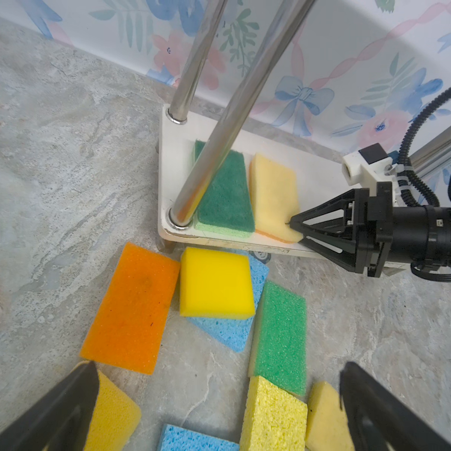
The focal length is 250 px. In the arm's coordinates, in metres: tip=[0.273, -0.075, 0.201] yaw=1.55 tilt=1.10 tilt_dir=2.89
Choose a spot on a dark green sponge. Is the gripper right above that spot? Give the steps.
Dark green sponge: at (225, 215)
Where the gripper would land: (132, 400)
Offset right in the image ≈ 0.060 m
Offset up in the image ≈ 0.161 m
Image right, in the arm's axes = (cos(yaw), sin(yaw)) = (cos(1.55), sin(1.55)) = (0.021, 1.000)
Image up, in the arm's axes = (-sin(yaw), cos(yaw)) = (-1.000, 0.021)
Move = offset right * image right + offset up * image up = 0.060 * (0.021, 1.000) + 0.161 * (-1.000, 0.021) = (-0.160, 0.063) m
New position = tip + move = (0.273, -0.075) + (-0.160, 0.063) = (0.113, -0.012) m
Distance to move = sqrt((-0.160)^2 + 0.063^2) = 0.172 m
Lined up (within 0.02 m)? 0.172 >= 0.02, so no
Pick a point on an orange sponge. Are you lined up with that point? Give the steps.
Orange sponge: at (122, 342)
Where the gripper would land: (132, 400)
Offset right in the image ≈ -0.020 m
Offset up in the image ≈ 0.044 m
Image right, in the arm's axes = (cos(yaw), sin(yaw)) = (cos(1.55), sin(1.55)) = (0.021, 1.000)
Image up, in the arm's axes = (-sin(yaw), cos(yaw)) = (-1.000, 0.021)
Move = offset right * image right + offset up * image up = -0.020 * (0.021, 1.000) + 0.044 * (-1.000, 0.021) = (-0.044, -0.019) m
New position = tip + move = (0.273, -0.075) + (-0.044, -0.019) = (0.229, -0.094) m
Distance to move = sqrt((-0.044)^2 + (-0.019)^2) = 0.048 m
Lined up (within 0.02 m)? 0.048 >= 0.02, so no
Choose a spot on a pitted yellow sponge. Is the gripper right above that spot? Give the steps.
Pitted yellow sponge: at (275, 414)
Where the gripper would land: (132, 400)
Offset right in the image ≈ 0.146 m
Offset up in the image ≈ -0.012 m
Image right, in the arm's axes = (cos(yaw), sin(yaw)) = (cos(1.55), sin(1.55)) = (0.021, 1.000)
Image up, in the arm's axes = (-sin(yaw), cos(yaw)) = (-1.000, 0.021)
Move = offset right * image right + offset up * image up = 0.146 * (0.021, 1.000) + (-0.012) * (-1.000, 0.021) = (0.015, 0.146) m
New position = tip + move = (0.273, -0.075) + (0.015, 0.146) = (0.288, 0.071) m
Distance to move = sqrt(0.015^2 + 0.146^2) = 0.147 m
Lined up (within 0.02 m)? 0.147 >= 0.02, so no
